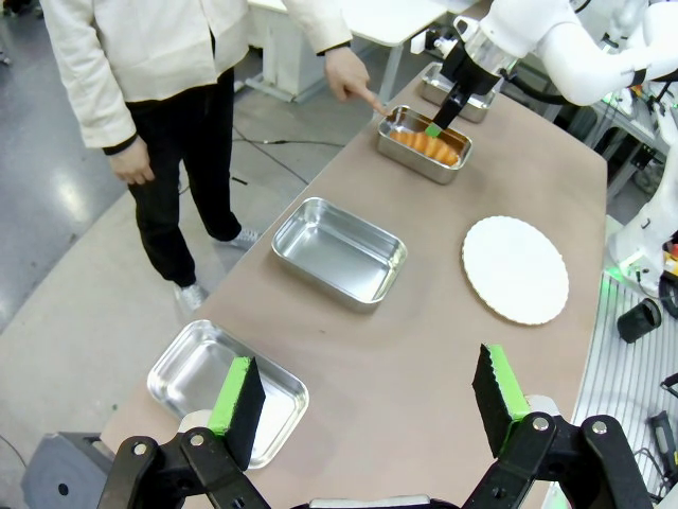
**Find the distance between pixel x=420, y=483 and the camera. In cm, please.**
~44.8 cm

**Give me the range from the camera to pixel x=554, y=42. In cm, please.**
~42.6 cm

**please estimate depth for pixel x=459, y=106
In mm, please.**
~565 mm

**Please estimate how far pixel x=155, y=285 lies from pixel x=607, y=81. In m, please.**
~1.643 m

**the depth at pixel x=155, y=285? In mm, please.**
~1509 mm

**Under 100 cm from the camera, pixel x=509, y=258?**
yep

